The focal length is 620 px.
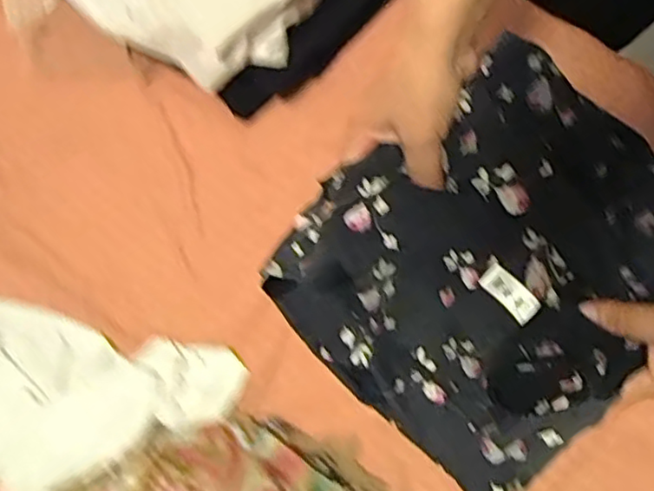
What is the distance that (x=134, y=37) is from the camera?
1.916 feet

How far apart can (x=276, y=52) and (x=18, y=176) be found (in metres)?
0.307

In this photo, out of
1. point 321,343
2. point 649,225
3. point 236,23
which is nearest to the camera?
point 649,225

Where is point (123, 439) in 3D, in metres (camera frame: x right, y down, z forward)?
(-0.181, 0.172, 0.589)

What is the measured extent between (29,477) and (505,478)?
418 millimetres

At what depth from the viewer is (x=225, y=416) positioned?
0.594 metres

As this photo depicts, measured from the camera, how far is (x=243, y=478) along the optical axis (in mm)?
554

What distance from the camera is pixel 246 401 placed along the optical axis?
0.598 metres

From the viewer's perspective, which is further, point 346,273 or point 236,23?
point 236,23

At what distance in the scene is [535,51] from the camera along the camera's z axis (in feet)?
1.239

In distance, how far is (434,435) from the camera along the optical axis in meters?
0.433

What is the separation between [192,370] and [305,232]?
253 mm

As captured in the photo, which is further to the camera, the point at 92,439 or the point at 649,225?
the point at 92,439

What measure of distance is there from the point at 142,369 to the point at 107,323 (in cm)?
5.7

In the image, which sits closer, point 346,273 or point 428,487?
point 346,273

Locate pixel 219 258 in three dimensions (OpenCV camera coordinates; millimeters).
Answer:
(-104, 12, 616)

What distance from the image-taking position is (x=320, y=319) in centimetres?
44.7

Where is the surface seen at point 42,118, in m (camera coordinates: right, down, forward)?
(-0.299, -0.136, 0.675)

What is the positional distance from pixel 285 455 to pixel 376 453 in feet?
0.270

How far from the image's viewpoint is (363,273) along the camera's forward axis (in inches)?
14.86

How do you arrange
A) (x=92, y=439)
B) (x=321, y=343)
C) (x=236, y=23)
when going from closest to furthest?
(x=321, y=343)
(x=236, y=23)
(x=92, y=439)

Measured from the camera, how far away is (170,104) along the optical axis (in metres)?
0.656

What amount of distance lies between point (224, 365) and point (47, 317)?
177 millimetres
